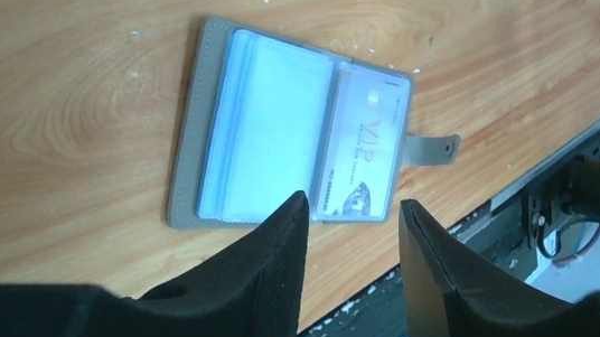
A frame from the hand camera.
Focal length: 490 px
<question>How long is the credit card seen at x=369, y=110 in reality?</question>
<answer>Estimated 94 mm.</answer>
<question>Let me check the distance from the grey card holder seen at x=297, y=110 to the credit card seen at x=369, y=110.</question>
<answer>56 mm</answer>
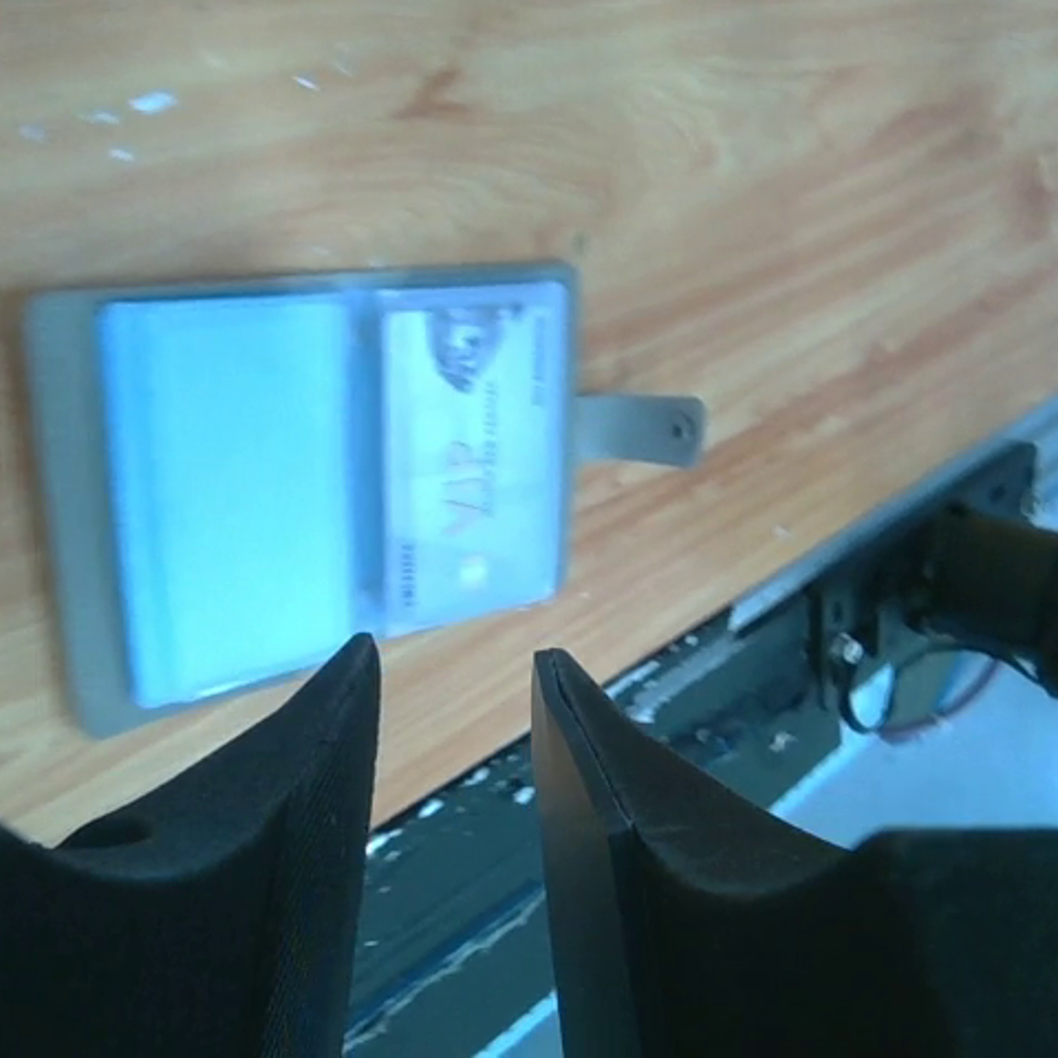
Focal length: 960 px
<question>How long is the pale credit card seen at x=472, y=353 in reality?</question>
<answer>Estimated 88 mm.</answer>
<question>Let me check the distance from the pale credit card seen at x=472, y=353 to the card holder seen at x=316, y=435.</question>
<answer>50 mm</answer>
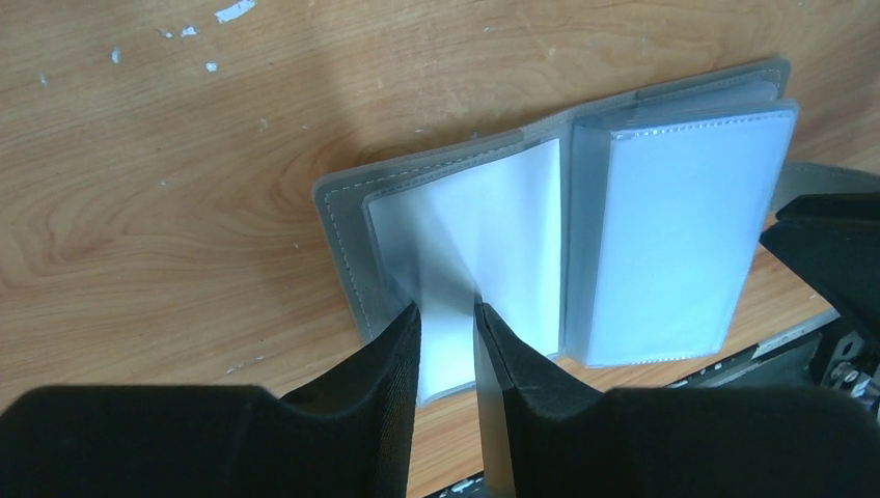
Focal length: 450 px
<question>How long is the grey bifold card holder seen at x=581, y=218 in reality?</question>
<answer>Estimated 134 mm.</answer>
